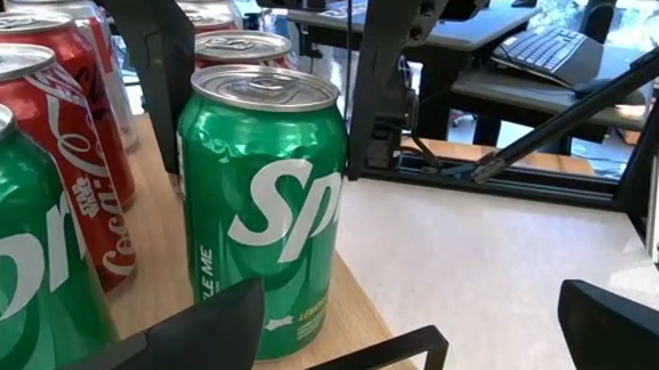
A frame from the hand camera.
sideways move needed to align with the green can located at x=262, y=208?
left 4.4 cm
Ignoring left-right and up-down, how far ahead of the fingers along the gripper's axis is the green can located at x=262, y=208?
5.0 cm
